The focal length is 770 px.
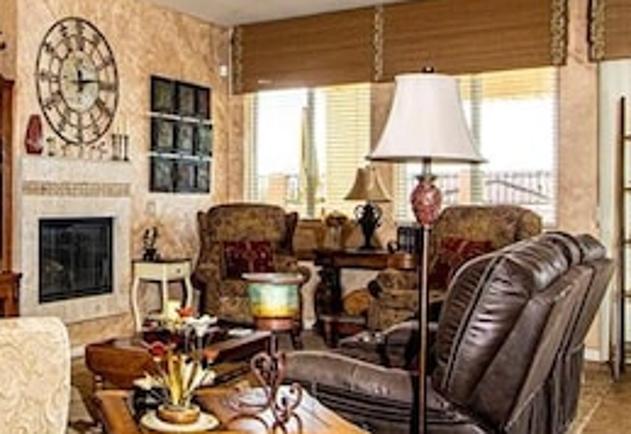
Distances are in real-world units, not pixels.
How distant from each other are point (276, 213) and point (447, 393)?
4.25 meters

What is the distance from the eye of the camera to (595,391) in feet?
18.6

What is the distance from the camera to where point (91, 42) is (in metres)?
5.88

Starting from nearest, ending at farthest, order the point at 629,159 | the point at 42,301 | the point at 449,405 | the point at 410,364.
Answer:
1. the point at 449,405
2. the point at 410,364
3. the point at 42,301
4. the point at 629,159

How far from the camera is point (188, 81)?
707 centimetres

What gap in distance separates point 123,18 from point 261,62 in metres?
1.68

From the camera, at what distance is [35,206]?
5.33m

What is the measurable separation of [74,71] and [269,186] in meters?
2.55

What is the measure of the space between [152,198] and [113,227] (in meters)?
0.60

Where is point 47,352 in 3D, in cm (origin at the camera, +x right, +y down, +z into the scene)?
(-58, 29, 160)

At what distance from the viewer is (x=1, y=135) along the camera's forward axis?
514cm

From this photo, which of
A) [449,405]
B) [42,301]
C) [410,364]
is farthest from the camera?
[42,301]

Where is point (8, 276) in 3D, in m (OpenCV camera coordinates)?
(-2.07, 0.41, 4.95)

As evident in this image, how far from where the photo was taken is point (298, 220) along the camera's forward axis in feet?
23.8

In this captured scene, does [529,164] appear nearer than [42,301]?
No

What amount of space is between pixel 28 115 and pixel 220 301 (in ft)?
7.25

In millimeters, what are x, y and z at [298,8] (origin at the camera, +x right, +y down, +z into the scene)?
(-180, -1879, 7025)

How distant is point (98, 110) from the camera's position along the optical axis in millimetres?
5971

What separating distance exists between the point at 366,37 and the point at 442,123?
4.51m

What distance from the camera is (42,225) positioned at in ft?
17.8

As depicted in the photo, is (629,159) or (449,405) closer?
(449,405)

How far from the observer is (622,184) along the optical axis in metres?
6.34

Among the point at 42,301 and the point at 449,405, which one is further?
the point at 42,301
